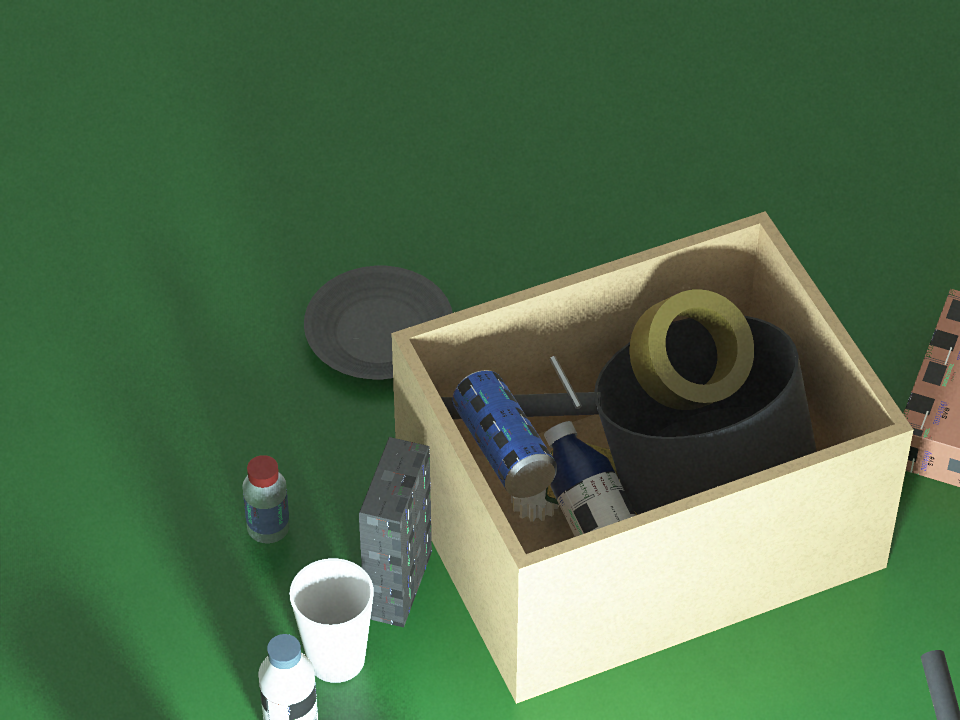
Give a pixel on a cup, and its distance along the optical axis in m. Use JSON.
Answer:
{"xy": [333, 616], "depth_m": 2.647}

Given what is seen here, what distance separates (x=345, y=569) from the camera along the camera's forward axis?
2597 millimetres

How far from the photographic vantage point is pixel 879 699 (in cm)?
262.5

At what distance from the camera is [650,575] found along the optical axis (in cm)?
255.2

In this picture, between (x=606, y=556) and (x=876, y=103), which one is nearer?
(x=606, y=556)

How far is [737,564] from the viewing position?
2.602 meters

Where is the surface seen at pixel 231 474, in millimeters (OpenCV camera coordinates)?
(-252, 116, 2796)

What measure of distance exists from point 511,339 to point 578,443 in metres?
0.121

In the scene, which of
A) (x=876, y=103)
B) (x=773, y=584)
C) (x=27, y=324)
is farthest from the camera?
(x=876, y=103)

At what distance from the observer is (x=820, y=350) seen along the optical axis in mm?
2674

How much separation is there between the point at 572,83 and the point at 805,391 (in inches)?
22.89

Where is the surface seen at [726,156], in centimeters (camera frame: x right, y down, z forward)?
(27.6, -22.8, 308.3)

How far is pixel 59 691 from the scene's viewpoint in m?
2.630

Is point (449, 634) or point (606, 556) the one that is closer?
point (606, 556)

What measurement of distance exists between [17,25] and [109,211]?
324 mm

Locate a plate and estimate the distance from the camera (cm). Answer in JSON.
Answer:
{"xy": [369, 317], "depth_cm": 292.5}

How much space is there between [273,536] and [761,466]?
0.495 meters

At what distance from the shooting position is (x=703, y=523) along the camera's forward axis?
2.523m

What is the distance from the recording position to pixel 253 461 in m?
2.686
